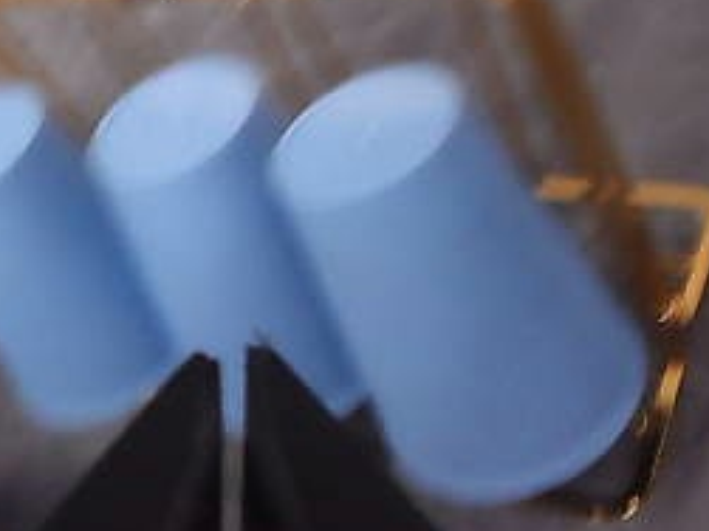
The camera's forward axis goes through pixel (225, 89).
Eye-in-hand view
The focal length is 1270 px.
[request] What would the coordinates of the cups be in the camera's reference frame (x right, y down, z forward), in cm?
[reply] [6.1, 4.9, 33.1]
